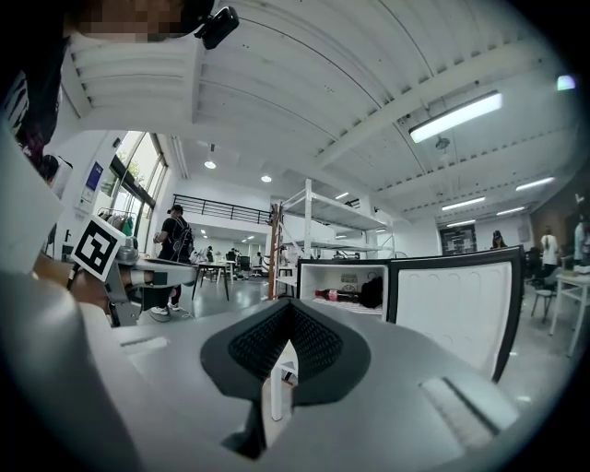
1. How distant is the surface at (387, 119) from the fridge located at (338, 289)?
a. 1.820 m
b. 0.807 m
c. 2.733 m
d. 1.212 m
a
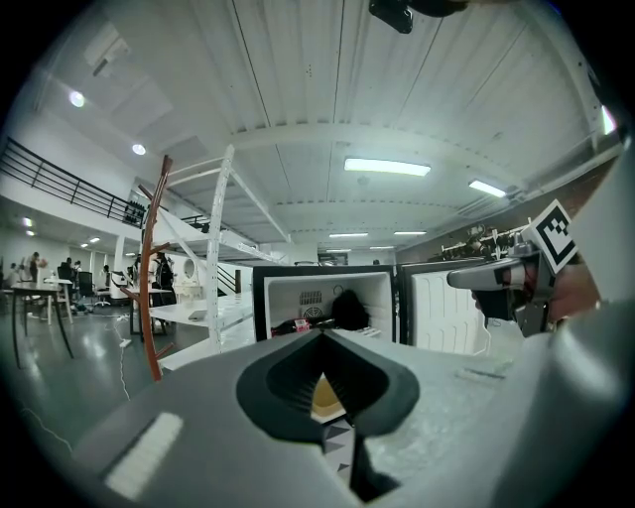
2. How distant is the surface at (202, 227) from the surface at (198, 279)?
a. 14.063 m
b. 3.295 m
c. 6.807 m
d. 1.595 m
b
